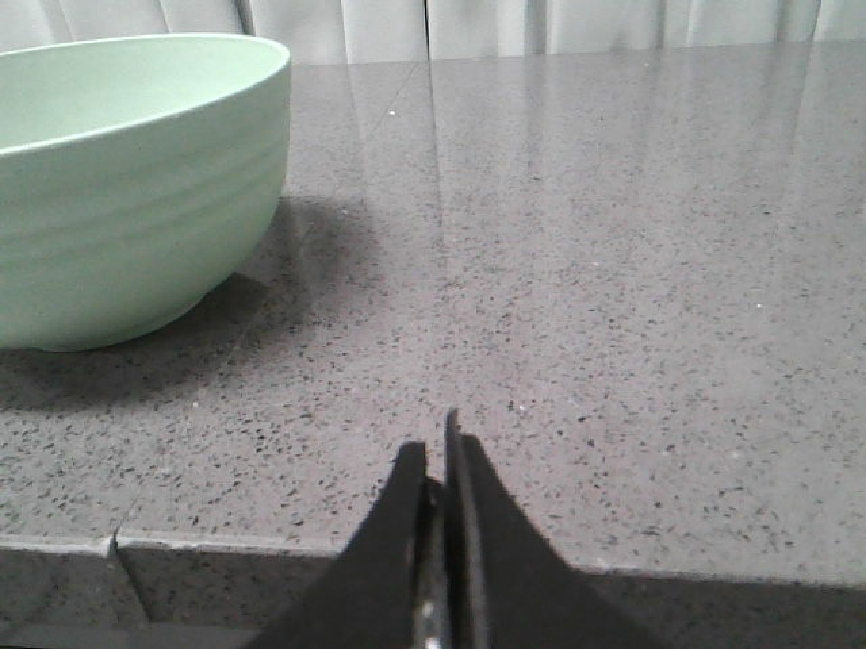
The alignment correction needed for the bowl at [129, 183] in the gripper frame is 10 cm left and 3 cm up.
The depth of the bowl is 21 cm.
